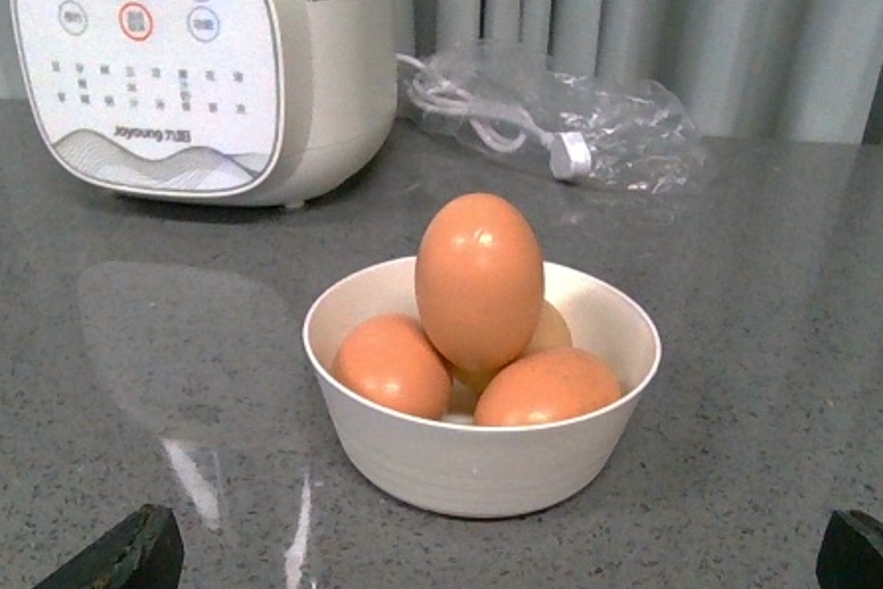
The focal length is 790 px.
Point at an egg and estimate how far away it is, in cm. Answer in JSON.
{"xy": [388, 362], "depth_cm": 26.1}
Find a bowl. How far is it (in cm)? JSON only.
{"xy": [449, 467], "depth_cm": 23.0}
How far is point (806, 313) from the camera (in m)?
0.384
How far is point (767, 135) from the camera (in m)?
0.680
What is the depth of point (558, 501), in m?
0.251
